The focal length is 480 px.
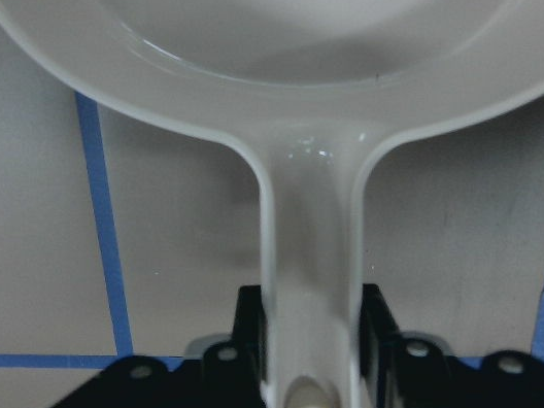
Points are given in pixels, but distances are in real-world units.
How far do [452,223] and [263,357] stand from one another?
0.461 feet

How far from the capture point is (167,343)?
27.8 cm

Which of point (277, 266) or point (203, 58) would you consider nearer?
point (277, 266)

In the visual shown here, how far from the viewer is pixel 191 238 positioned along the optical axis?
0.829ft

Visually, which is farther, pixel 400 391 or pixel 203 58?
pixel 203 58

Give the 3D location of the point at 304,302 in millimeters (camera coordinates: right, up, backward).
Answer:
(10, -32, -156)

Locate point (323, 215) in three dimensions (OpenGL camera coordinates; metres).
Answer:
(0.016, -0.004, -0.154)

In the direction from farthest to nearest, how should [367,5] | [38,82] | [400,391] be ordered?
[38,82]
[367,5]
[400,391]

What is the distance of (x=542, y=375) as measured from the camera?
10.0cm

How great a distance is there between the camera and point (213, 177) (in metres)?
0.239

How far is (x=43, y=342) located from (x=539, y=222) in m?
0.279

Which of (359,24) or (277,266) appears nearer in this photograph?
(277,266)

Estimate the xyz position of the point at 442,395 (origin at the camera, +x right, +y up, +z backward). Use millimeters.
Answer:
(31, -34, -87)

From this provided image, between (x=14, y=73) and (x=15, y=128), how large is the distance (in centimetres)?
2.6

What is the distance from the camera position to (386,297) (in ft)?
0.861

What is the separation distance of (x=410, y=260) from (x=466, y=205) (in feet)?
0.131

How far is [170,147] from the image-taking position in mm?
235

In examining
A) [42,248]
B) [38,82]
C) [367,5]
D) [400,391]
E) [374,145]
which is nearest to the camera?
[400,391]

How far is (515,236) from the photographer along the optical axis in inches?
9.70

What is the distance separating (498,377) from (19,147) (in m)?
0.228

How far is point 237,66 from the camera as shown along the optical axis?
191 millimetres

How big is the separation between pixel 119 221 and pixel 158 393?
0.524 feet

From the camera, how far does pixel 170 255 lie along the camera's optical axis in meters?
0.257
